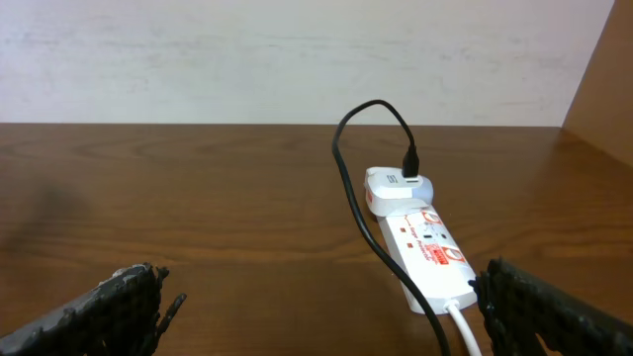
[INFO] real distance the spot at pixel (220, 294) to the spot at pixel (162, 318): 2 in
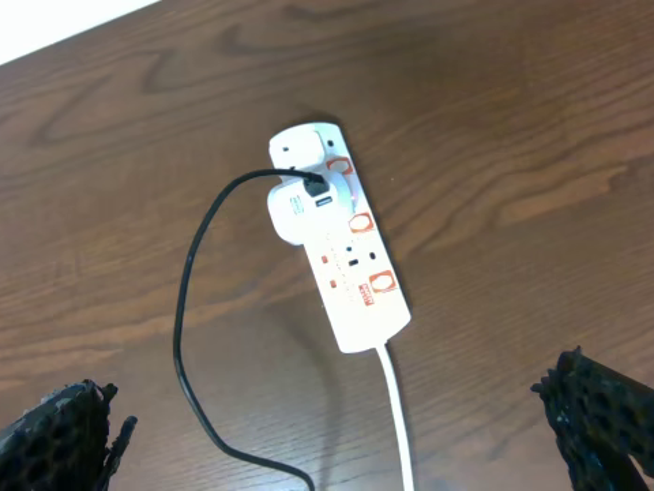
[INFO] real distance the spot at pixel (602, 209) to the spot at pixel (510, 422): 8 in
